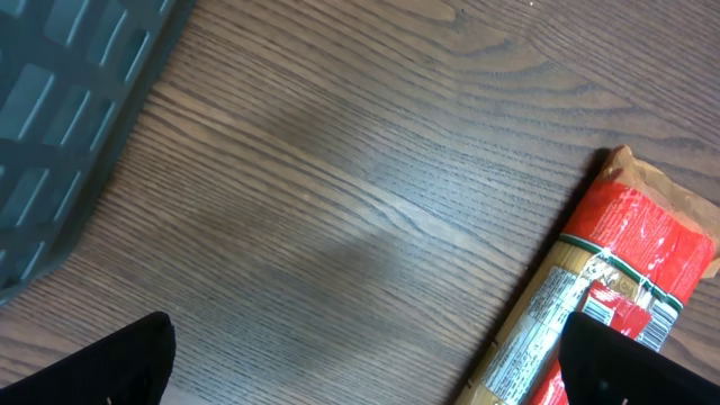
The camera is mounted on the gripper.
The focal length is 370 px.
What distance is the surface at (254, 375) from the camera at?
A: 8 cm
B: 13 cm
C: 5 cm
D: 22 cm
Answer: D: 22 cm
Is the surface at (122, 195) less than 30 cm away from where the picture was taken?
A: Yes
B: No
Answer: A: Yes
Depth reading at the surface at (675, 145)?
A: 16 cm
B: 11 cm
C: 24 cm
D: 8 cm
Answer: C: 24 cm
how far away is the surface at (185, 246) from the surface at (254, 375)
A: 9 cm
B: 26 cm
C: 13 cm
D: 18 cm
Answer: A: 9 cm
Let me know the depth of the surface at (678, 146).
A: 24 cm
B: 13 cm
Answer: A: 24 cm
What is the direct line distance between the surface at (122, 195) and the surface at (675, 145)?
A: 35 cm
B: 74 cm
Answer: A: 35 cm
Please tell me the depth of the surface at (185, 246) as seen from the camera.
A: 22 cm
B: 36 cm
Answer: A: 22 cm
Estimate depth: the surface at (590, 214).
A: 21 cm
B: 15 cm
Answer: A: 21 cm
